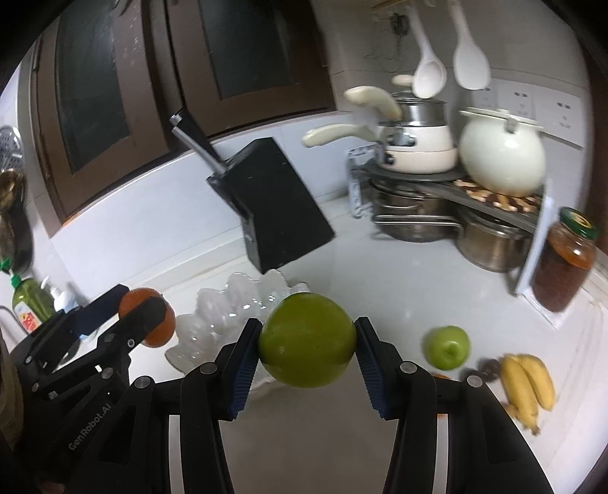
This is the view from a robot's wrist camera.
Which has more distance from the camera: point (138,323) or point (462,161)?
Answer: Point (462,161).
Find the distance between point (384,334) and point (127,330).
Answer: 27.3 centimeters.
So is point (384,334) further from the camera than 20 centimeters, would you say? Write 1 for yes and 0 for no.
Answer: 1
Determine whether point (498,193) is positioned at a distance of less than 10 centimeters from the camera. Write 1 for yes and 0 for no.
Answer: 0
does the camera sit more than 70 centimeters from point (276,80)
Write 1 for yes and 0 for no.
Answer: 0
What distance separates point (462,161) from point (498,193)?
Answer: 8.4 centimeters.
